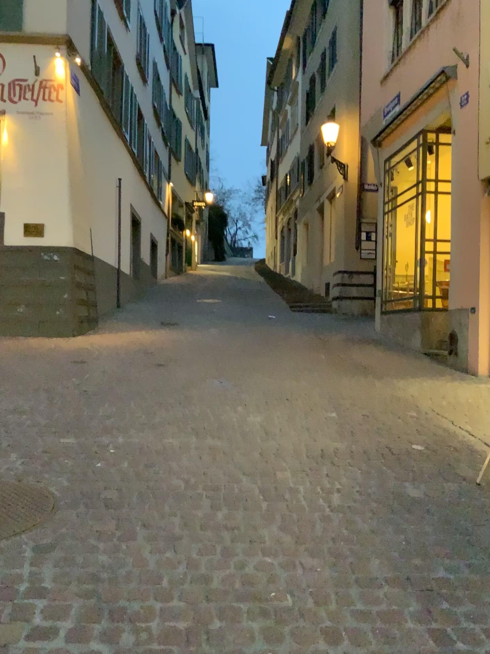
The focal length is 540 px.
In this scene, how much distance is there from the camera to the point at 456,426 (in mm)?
4355

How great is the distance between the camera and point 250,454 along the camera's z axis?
11.7 ft

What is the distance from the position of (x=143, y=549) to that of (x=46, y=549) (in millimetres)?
406

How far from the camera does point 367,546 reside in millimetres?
2471

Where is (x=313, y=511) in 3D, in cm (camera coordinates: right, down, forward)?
(36, 98, 279)

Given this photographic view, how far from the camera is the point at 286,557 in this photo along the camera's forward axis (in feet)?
7.70

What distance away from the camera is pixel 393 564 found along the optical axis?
2340mm

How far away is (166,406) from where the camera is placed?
183 inches

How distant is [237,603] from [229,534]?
1.68ft

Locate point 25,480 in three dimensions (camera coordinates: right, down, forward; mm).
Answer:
(-1192, 875, 2959)

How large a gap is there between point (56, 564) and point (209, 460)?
135cm

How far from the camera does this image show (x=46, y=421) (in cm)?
403

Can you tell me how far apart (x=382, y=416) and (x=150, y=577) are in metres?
2.90

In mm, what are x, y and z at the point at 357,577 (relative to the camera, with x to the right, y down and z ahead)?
(466, 1058, 2229)

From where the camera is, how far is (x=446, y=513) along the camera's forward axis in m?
2.86

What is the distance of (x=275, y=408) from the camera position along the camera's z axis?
186 inches

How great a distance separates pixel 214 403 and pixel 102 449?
1477 mm
